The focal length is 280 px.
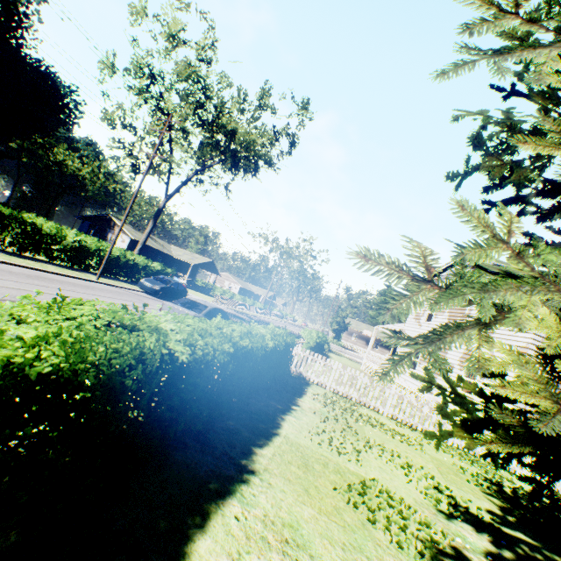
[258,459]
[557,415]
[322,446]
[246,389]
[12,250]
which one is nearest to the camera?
[557,415]

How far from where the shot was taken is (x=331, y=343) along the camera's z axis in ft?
173

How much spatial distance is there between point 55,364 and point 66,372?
98mm

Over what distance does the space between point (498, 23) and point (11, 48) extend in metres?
66.3

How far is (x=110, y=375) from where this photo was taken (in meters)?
2.44

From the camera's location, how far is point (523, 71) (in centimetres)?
357

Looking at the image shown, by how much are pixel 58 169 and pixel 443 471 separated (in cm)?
8445

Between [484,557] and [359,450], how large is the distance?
268 centimetres

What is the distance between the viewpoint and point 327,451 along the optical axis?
622cm

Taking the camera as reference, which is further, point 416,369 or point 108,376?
point 416,369

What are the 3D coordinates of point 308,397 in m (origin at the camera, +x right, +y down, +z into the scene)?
(1.02, 4.18, 10.02)

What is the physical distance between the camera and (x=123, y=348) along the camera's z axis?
109 inches

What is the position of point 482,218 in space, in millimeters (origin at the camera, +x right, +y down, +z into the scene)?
(1915, -586, 2658)

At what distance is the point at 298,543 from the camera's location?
3.40m

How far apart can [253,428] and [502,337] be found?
45.6ft

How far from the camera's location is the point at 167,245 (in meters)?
55.2

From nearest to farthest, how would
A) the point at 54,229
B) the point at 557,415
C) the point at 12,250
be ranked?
1. the point at 557,415
2. the point at 12,250
3. the point at 54,229

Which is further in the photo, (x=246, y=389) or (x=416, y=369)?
(x=416, y=369)

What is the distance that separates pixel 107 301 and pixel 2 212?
321 inches

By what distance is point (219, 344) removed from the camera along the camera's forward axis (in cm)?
462

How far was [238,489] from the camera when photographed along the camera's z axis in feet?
12.9

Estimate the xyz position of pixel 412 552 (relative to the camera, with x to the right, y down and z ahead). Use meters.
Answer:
(1.89, 3.91, 4.03)

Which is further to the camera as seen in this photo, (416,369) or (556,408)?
(416,369)
